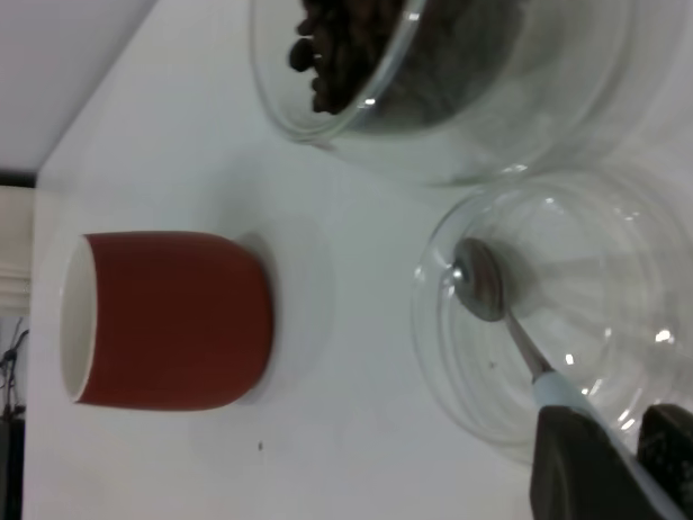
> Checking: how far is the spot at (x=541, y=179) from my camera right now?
206 mm.
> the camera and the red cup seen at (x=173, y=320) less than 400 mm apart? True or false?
True.
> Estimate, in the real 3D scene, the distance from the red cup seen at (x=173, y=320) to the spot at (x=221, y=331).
24 mm.
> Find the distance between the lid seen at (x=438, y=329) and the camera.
241 mm.
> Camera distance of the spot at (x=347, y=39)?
180 mm.
